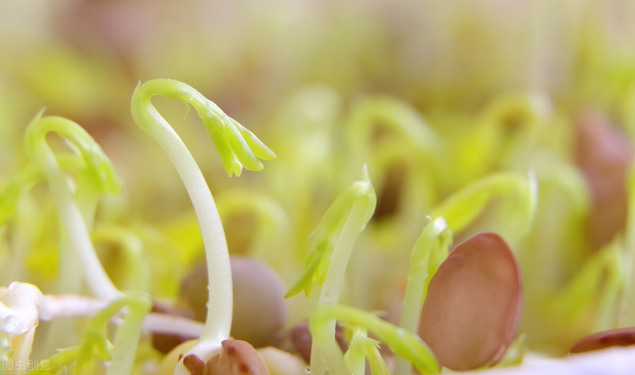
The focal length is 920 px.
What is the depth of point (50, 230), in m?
0.06
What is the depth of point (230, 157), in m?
0.04
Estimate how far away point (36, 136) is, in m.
0.04
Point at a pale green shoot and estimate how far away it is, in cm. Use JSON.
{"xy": [66, 194], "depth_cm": 4.3}
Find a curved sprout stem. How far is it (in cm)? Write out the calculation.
Position in the image: (199, 193)
Edge pixels: (184, 84), (219, 346)
Span in the image = √((219 − 184)² + (346 − 84)²) = 264 px
True span ≈ 1.1 cm
Distance from the camera = focal length × true span ÷ span in the image = 920 × 1.1 ÷ 264 = 3.8 cm
